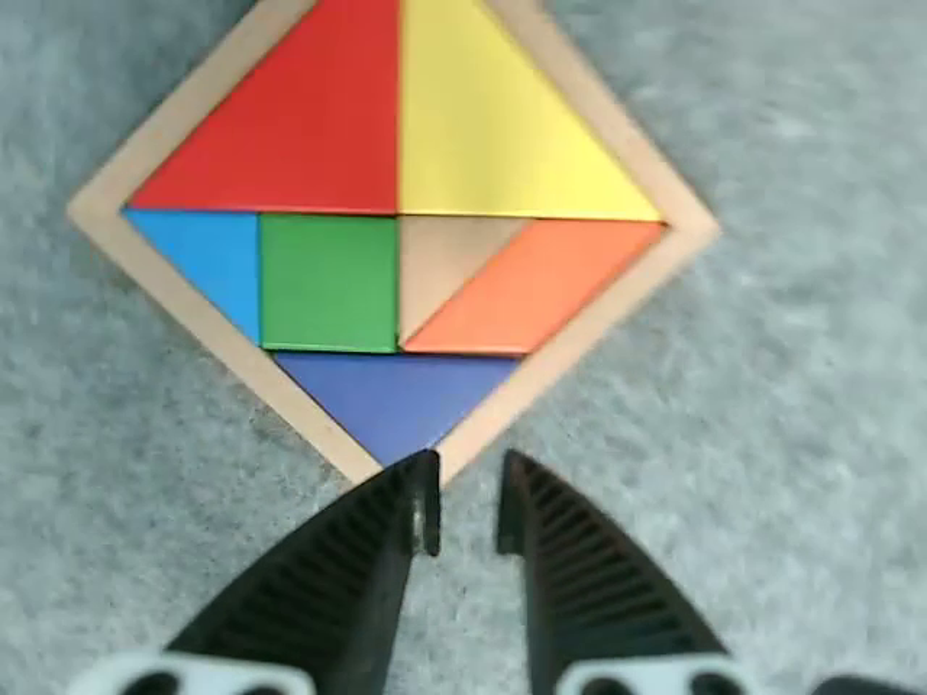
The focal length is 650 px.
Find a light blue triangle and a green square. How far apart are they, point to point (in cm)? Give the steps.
Light blue triangle: pixel (210, 246), depth ≈ 17.2 cm
Green square: pixel (326, 267), depth ≈ 17.4 cm
Gap across the image ≈ 3.0 cm
Depth gap = 17.4 − 17.2 = 0.2 cm
Distance = √(gap across the image² + depth gap²) = √(3.0² + 0.2²) = 3.0 cm
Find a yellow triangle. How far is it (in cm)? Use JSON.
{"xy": [494, 144], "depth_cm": 16.9}
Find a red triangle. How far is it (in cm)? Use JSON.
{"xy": [300, 141], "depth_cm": 16.6}
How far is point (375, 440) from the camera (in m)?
0.185
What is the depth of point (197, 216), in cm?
17.0
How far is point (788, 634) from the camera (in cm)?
20.7
